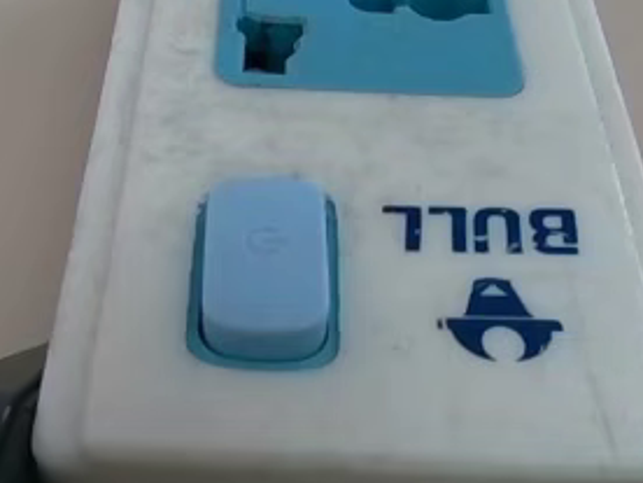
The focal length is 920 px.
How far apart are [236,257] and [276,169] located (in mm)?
14

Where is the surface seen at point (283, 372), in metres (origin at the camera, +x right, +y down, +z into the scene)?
(-0.003, 0.011, 0.076)

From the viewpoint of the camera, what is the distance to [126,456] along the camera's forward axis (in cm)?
7.0

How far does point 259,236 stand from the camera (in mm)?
82

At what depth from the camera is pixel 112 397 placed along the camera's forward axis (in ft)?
0.239

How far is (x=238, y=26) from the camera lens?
0.351ft

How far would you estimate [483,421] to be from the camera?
73mm

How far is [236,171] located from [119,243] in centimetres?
1.4

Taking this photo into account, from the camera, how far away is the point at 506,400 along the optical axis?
0.075 metres

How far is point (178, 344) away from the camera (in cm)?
7.7

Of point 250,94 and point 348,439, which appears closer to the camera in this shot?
point 348,439

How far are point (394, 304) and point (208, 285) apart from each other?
0.016 meters

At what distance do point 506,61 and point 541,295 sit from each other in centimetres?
3.2

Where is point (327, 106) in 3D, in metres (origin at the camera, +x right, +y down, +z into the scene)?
(0.000, -0.014, 0.098)

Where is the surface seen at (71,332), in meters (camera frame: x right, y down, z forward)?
(-0.022, 0.008, 0.078)

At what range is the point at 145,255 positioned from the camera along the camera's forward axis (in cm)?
8.4

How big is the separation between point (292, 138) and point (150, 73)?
1.8 cm

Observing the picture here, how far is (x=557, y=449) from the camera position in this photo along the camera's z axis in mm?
72
